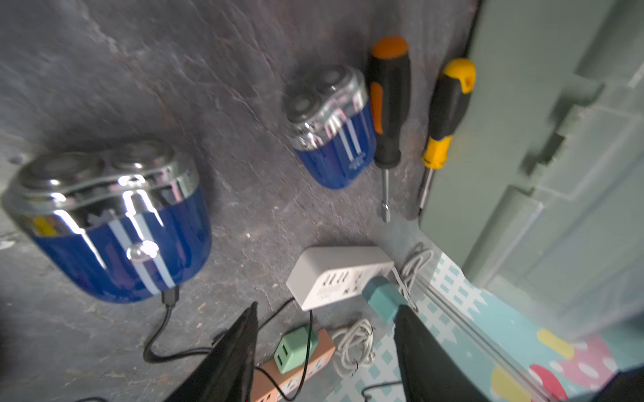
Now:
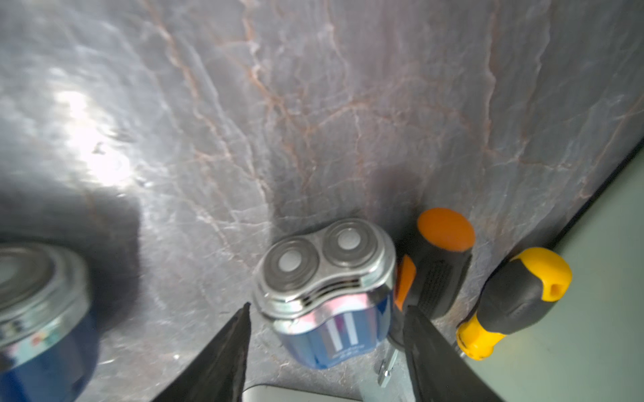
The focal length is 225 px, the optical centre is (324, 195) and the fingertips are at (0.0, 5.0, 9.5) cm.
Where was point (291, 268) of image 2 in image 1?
[303, 108]
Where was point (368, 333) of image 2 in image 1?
[365, 139]
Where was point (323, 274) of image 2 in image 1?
[323, 101]
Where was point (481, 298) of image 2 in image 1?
[430, 122]
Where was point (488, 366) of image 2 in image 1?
[447, 170]
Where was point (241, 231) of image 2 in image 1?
[263, 103]
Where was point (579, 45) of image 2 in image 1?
out of view
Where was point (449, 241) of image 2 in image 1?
[394, 51]
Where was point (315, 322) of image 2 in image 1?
[331, 133]
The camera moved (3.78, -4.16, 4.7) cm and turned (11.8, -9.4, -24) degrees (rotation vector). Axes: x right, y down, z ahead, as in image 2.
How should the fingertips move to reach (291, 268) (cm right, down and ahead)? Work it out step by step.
In image 1: (303, 108)
Lens distortion: small, but non-square pixels can throw off triangulation
Depth ≈ 8.4 cm
Right of the camera ≈ -1.3 cm
Down from the camera ≈ 2.6 cm
Offset = (right, down, depth) - fingertips = (-1.3, 2.6, 8.4) - (0.0, 5.0, 9.5) = (-1.3, -2.4, -1.1) cm
Between the fingers? no
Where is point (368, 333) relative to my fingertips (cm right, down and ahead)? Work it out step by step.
In image 1: (365, 139)
Lens distortion: small, but non-square pixels can throw off triangulation
Depth ≈ 9.2 cm
Right of the camera ≈ 1.8 cm
Down from the camera ≈ 5.3 cm
Offset = (right, down, depth) - fingertips = (1.8, 5.3, 9.2) - (0.0, 5.0, 9.5) = (1.8, 0.3, -0.3) cm
Between the fingers? yes
